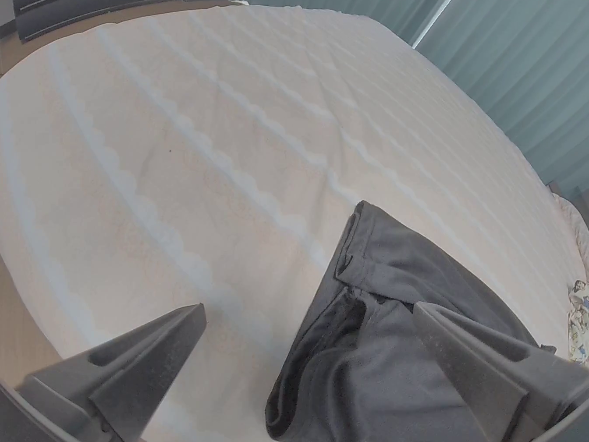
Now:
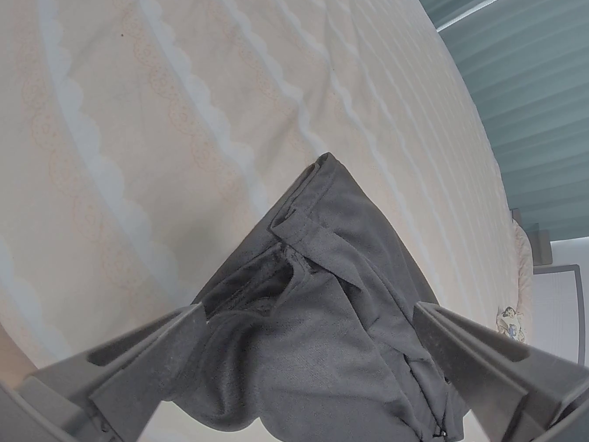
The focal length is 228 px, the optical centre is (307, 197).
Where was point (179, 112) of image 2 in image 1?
[237, 203]
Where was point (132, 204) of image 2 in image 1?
[222, 285]
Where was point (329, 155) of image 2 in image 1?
[364, 202]
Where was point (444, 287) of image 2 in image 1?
[504, 284]
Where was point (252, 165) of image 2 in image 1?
[306, 230]
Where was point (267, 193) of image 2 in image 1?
[325, 249]
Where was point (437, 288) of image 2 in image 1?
[496, 287]
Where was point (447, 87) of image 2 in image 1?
[442, 96]
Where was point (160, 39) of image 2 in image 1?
[201, 147]
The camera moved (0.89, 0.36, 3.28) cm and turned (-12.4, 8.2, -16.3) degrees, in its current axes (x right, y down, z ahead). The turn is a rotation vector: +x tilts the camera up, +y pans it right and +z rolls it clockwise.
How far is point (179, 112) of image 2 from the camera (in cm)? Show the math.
Same point in image 1: (237, 203)
Lens distortion: too large to triangulate
Depth by eye ≈ 13.1 cm
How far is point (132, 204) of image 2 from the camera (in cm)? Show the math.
Same point in image 1: (222, 285)
Lens distortion: too large to triangulate
Depth by eye ≈ 10.6 cm
